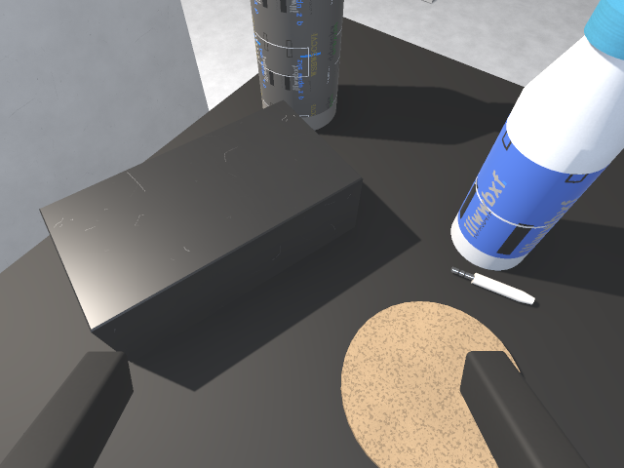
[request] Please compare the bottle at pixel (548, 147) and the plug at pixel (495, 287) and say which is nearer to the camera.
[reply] That's the bottle.
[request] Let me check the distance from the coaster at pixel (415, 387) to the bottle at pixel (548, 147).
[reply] Looks like 13.2 cm.
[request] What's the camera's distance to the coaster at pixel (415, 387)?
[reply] 21.0 cm, roughly.
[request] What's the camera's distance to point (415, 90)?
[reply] I'd estimate 34.8 cm.
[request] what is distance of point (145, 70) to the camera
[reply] 57.2 cm or so.
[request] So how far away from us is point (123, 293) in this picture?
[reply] I'd say 18.8 cm.
